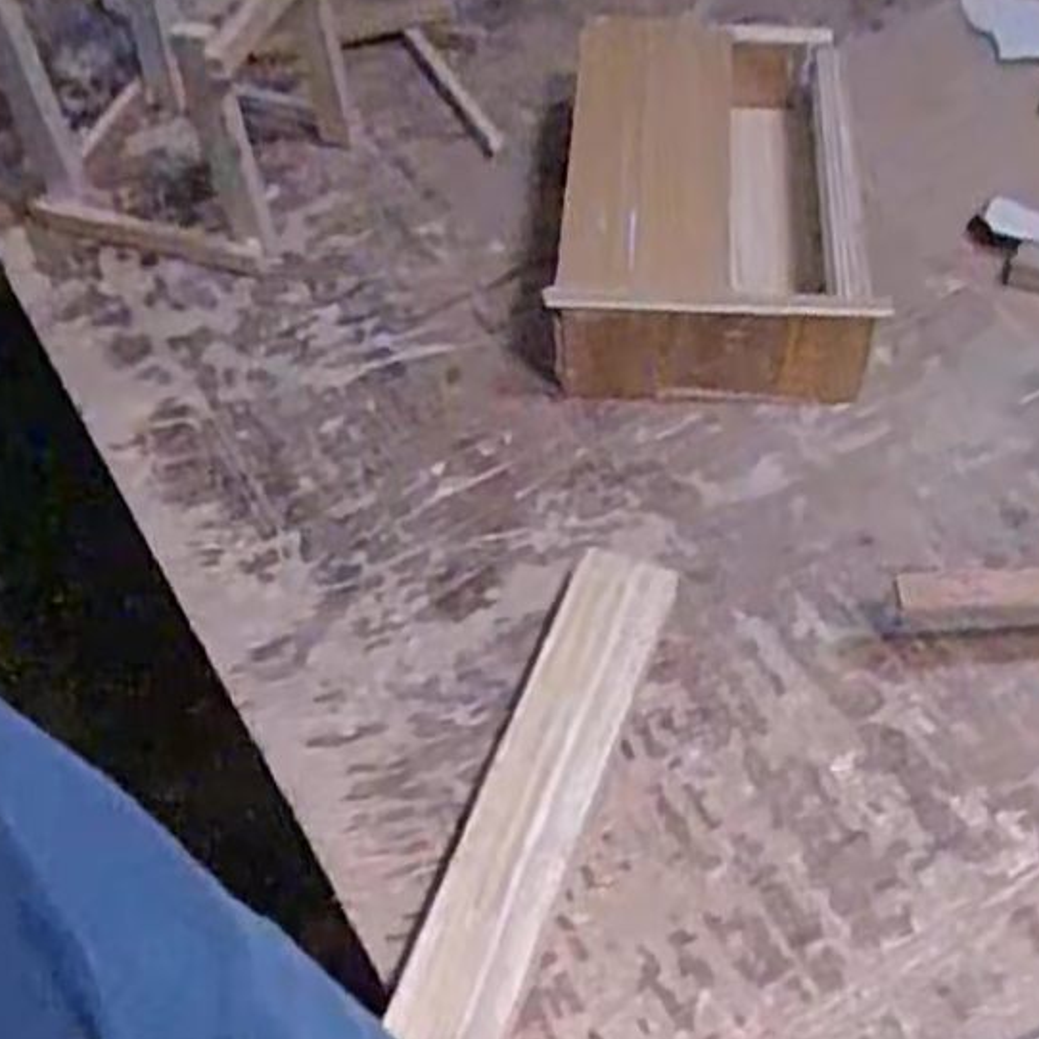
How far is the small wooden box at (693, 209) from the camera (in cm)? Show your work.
Edge pixels: (710, 22), (710, 399)
True size ~ 18.8 cm
Size in pixels = 399 - 22 = 377 px
Focal length ~ 1310 px
Distance from the camera = focal length * true size / size in pixels = 1310 * 18.8 / 377 = 65.3 cm
